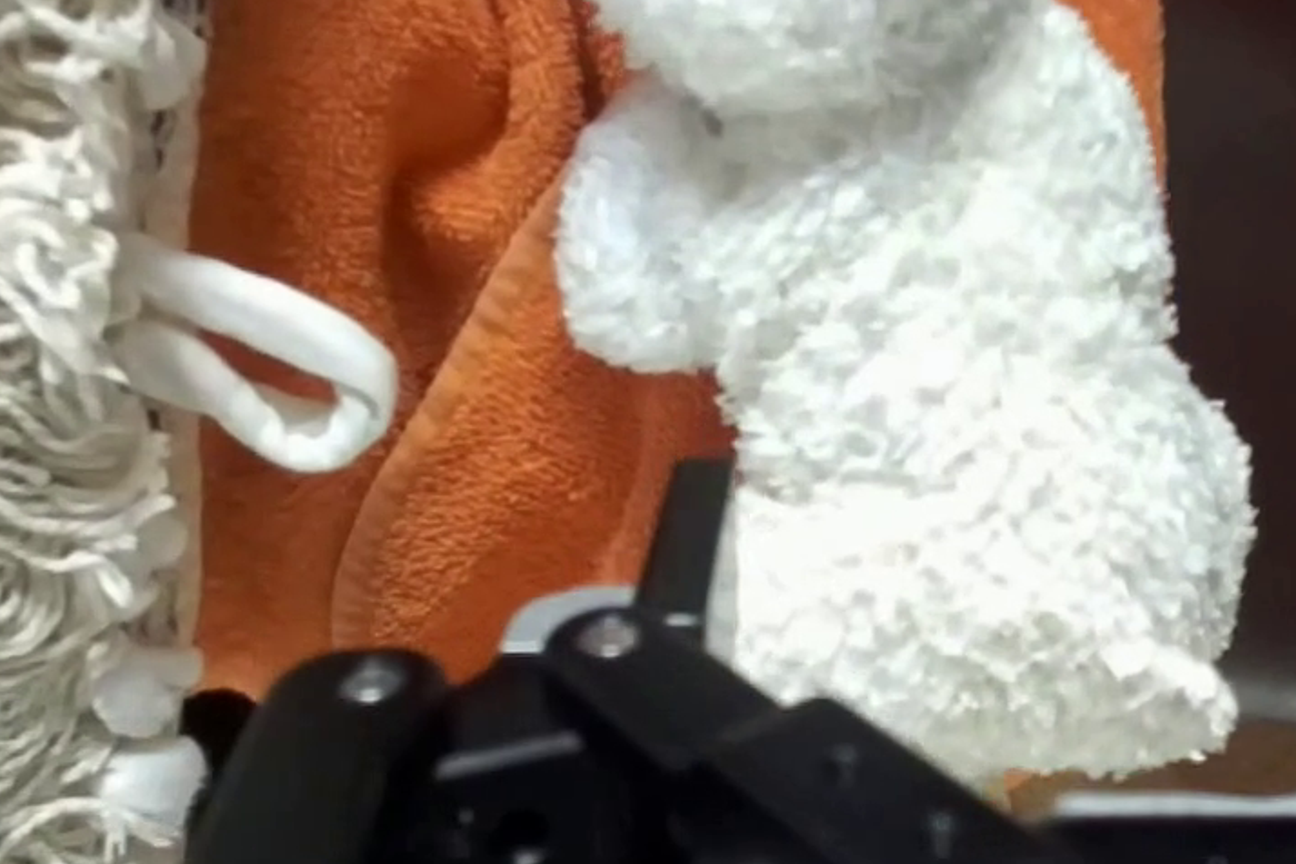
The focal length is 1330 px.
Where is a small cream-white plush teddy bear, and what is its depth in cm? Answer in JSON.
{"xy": [859, 216], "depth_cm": 18.1}
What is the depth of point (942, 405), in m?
0.18
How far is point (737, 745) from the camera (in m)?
0.09
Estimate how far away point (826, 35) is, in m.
0.17
